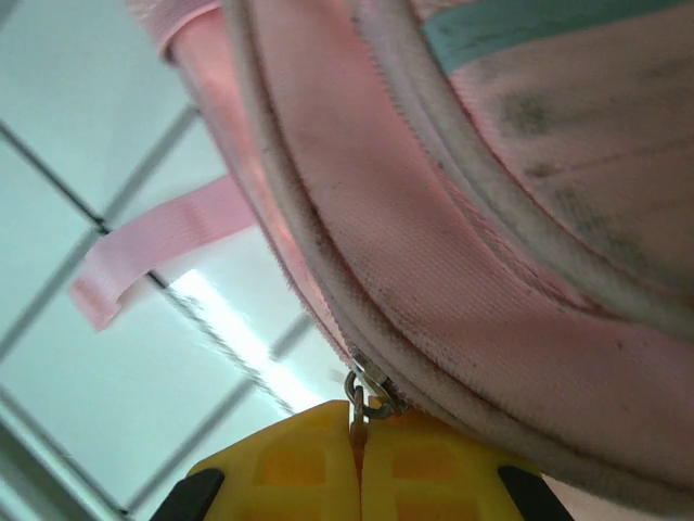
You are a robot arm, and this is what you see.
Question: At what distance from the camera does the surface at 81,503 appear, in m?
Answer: 0.209

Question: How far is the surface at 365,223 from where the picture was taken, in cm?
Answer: 9.3

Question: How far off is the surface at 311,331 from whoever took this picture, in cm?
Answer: 18.8

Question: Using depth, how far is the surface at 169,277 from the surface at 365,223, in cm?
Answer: 13.3

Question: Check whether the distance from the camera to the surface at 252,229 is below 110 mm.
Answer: no

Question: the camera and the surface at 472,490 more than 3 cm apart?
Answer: yes

